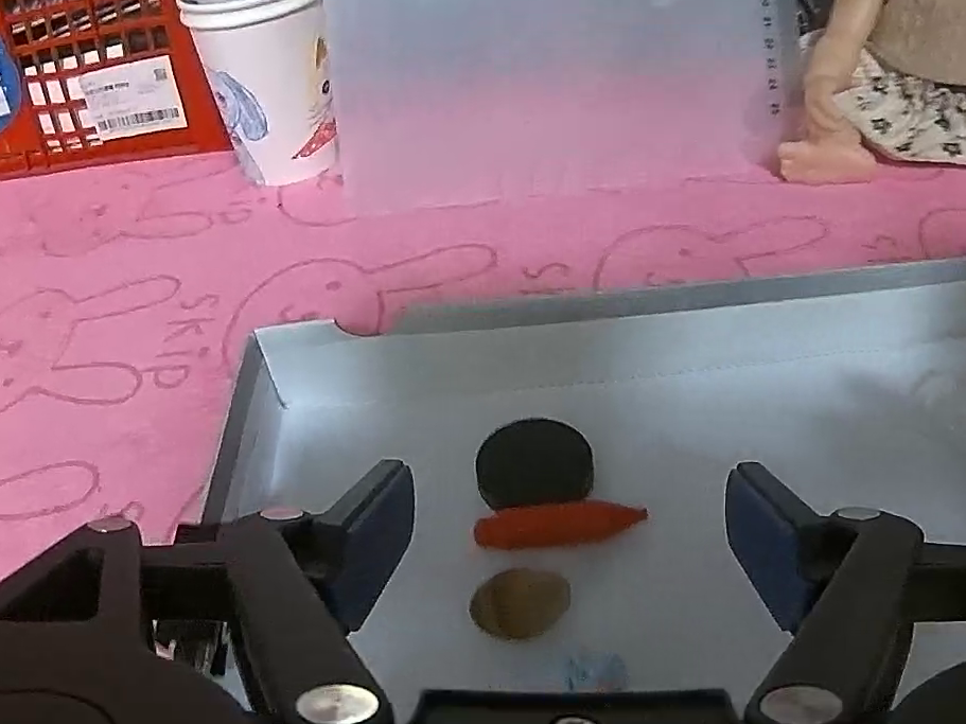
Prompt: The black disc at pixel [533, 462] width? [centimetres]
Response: 3.4

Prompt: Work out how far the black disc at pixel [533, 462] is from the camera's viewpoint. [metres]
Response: 0.223

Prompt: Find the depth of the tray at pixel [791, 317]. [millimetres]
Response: 251

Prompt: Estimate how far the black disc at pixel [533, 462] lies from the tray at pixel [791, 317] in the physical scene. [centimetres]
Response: 9.6

